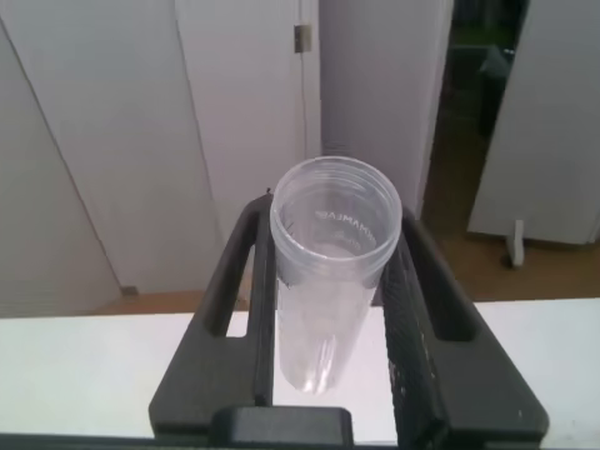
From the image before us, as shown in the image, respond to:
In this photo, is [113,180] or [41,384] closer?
[41,384]

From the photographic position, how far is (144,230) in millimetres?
1283

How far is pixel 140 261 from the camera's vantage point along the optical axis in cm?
137.2

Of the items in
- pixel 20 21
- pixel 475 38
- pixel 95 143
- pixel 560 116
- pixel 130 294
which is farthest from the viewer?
pixel 475 38

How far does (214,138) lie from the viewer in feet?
3.394

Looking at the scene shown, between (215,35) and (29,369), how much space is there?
0.698 metres

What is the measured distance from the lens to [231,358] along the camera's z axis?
0.073 meters

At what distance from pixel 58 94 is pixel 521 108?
1.278m

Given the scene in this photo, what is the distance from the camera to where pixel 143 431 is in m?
0.336

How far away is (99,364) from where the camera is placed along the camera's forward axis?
0.386 metres

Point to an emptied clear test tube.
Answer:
(330, 275)

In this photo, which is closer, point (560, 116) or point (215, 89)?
point (215, 89)

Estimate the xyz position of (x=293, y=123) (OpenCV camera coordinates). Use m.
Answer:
(-0.014, -0.195, 0.781)

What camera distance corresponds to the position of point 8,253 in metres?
1.161

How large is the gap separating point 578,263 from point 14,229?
1795mm

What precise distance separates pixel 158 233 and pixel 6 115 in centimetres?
50.6

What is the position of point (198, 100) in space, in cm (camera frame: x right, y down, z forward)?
(-25.4, -30.9, 100.7)

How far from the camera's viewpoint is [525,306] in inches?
16.58
